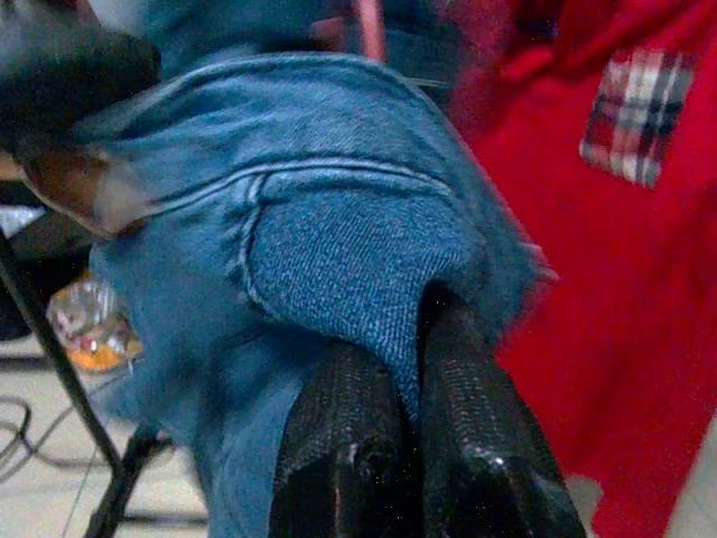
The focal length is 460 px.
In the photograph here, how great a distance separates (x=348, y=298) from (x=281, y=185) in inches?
1.31

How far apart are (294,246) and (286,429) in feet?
0.12

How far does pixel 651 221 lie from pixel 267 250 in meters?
0.33

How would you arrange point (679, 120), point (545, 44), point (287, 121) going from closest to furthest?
1. point (287, 121)
2. point (679, 120)
3. point (545, 44)

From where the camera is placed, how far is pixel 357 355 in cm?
7.2

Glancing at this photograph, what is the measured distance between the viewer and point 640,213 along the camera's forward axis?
1.116ft

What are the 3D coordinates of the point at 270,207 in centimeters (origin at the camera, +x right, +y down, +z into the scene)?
(-1.9, -1.2, 9.7)

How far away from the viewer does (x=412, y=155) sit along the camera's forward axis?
0.10m

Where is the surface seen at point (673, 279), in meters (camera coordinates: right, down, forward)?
(0.228, 0.012, 0.328)

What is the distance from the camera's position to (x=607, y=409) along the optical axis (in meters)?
0.42

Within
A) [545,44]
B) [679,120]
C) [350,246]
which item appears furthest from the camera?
[545,44]

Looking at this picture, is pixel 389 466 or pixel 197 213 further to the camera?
pixel 197 213

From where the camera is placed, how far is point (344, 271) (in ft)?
0.26

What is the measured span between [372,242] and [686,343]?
351 mm

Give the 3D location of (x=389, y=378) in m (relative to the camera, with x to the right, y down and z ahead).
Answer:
(0.005, 0.018, 0.069)

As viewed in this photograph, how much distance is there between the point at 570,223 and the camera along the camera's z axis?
415 millimetres

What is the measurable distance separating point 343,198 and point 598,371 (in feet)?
1.35

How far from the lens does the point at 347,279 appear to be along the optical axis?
7.8cm

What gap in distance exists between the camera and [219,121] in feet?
0.36

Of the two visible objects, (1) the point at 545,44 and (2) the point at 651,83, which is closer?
(2) the point at 651,83

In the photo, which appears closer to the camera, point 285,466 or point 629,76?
point 285,466

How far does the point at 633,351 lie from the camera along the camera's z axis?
0.37 meters

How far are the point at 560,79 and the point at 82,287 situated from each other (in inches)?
43.76
